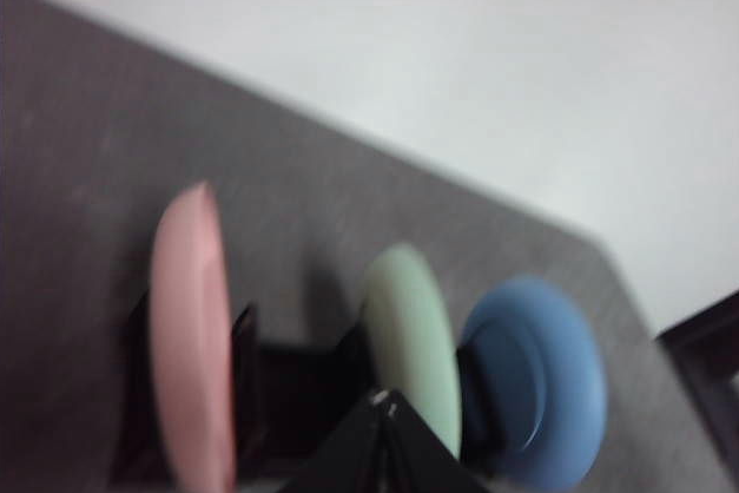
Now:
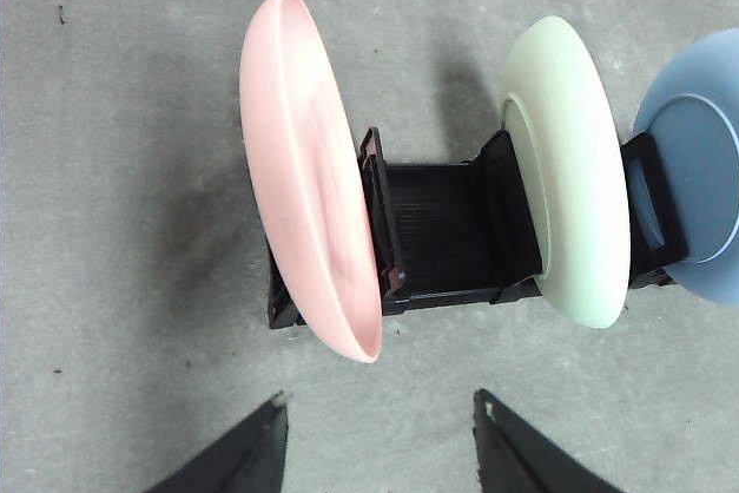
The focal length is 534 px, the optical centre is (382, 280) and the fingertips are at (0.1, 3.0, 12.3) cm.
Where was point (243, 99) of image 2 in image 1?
[158, 255]
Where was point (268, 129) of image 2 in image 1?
[179, 278]
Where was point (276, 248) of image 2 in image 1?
[162, 379]
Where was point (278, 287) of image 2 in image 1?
[130, 437]
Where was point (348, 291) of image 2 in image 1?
[211, 440]
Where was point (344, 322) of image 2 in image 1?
[210, 463]
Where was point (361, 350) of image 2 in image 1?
out of view
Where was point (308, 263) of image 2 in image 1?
[192, 395]
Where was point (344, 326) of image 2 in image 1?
[209, 467]
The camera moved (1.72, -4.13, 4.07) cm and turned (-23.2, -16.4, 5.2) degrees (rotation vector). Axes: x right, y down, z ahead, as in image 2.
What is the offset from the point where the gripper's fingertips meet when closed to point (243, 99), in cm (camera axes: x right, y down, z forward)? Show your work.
Same point in image 1: (158, 255)
Lens distortion: small
Corrected for the turn = (158, 255) rotated by (23.2, 16.4, -5.2) degrees = (300, 46)
Parallax in x = 300 - 243 = 57 px
Pixels from centre = 300 - 382 = -82 px
Depth = (focal length × move right - pixels from centre × move ahead) / parallax = (534 × 1.72 - (-82) × 4.07) / 57 = (918.48 - (-333.74)) / 57 = 1252.22 / 57 = 22.0 cm
Right of the camera = (x - centre x) × depth / focal length = (243 - 382) × 22.0 / 534 = -5.7 cm
Down from the camera = (y - centre y) × depth / focal length = (99 - 280) × 22.0 / 534 = -7.5 cm
Offset = (right, down, depth) - fingertips = (-5.7, -7.5, 22.0) - (0.1, 3.0, 12.3) = (-5.8, -10.5, 9.7) cm
Between the fingers? no
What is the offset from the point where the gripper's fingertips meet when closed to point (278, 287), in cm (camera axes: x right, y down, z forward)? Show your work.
Same point in image 1: (130, 437)
Lens distortion: small
Corrected for the turn = (130, 437) rotated by (23.2, 16.4, -5.2) degrees = (310, 225)
Parallax in y = 225 - 287 = -62 px
Pixels from centre = 225 - 280 = -55 px
Depth = (focal length × move down - pixels from centre × move ahead) / parallax = (534 × (-4.13) - (-55) × 4.07) / (-62) = (-2205.42 - (-223.85)) / (-62) = -1981.57 / (-62) = 32.0 cm
Right of the camera = (x - centre x) × depth / focal length = (278 - 382) × 32.0 / 534 = -6.2 cm
Down from the camera = (y - centre y) × depth / focal length = (287 - 280) × 32.0 / 534 = 0.4 cm
Offset = (right, down, depth) - fingertips = (-6.2, 0.4, 32.0) - (0.1, 3.0, 12.3) = (-6.3, -2.6, 19.7) cm
Between the fingers? no
